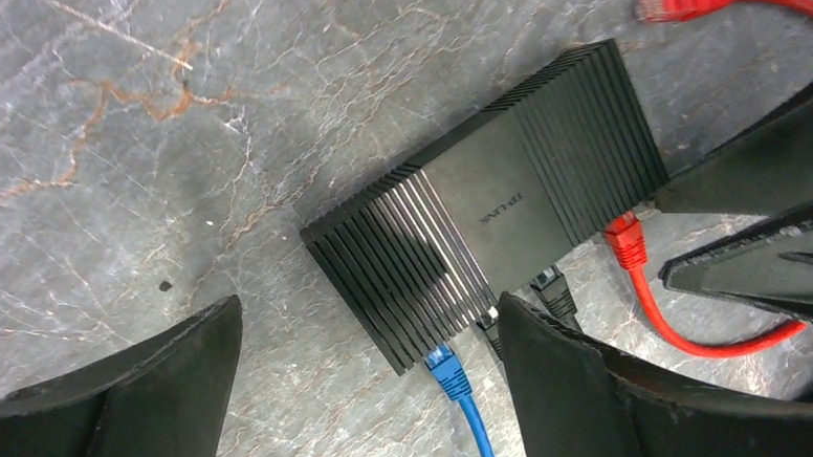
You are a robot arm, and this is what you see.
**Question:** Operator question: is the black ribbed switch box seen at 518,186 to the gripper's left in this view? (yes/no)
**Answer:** No.

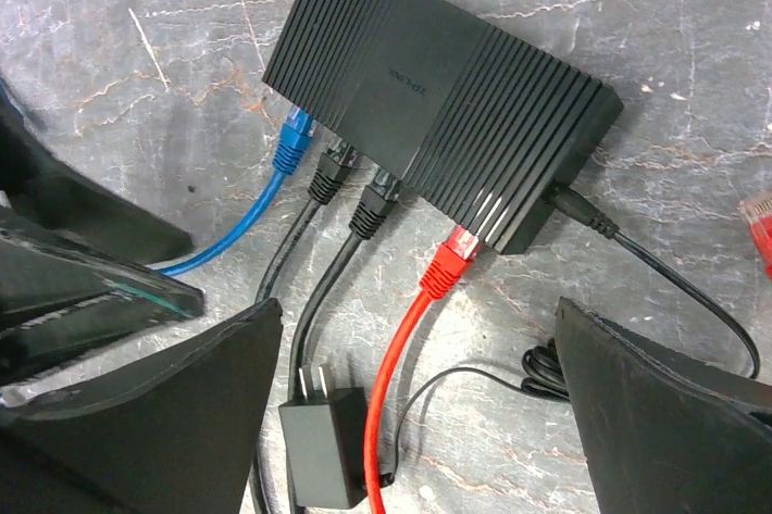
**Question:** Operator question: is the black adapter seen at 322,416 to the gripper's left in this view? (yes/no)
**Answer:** Yes.

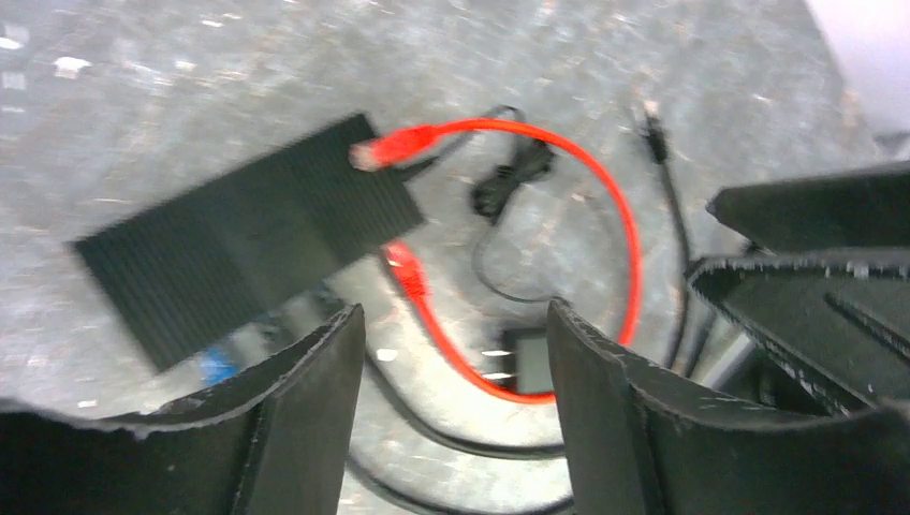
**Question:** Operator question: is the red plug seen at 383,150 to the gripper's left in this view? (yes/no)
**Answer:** Yes.

